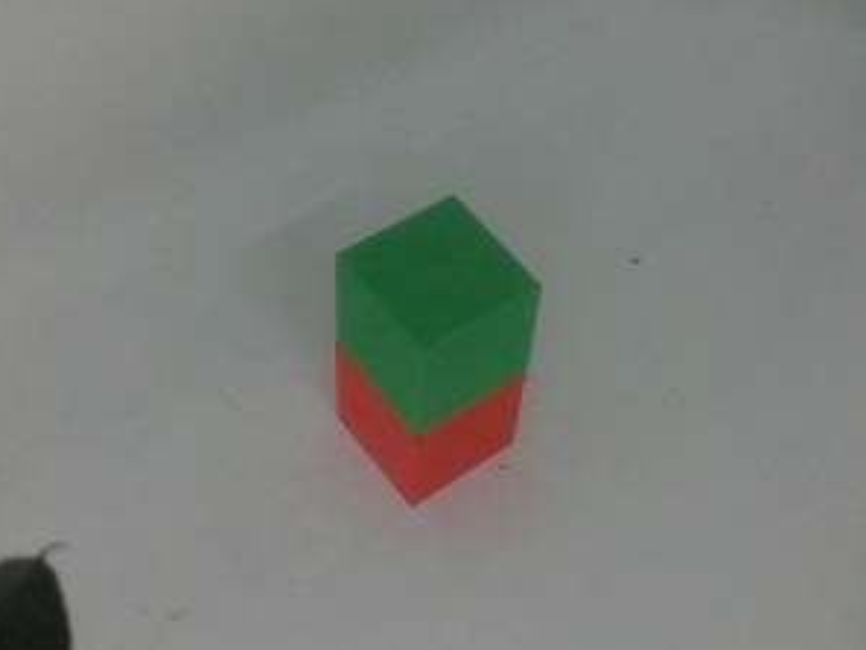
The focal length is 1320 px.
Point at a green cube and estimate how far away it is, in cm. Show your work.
Pixel: (438, 292)
Edge pixels: (387, 227), (486, 392)
Size in pixels = √((486 − 387)² + (392 − 227)²) = 192 px
True size ≈ 6.9 cm
Depth = focal length × true size / size in pixels = 1320 × 6.9 / 192 = 47.4 cm
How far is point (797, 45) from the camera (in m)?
0.68
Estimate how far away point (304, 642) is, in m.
0.47
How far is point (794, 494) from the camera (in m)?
0.51
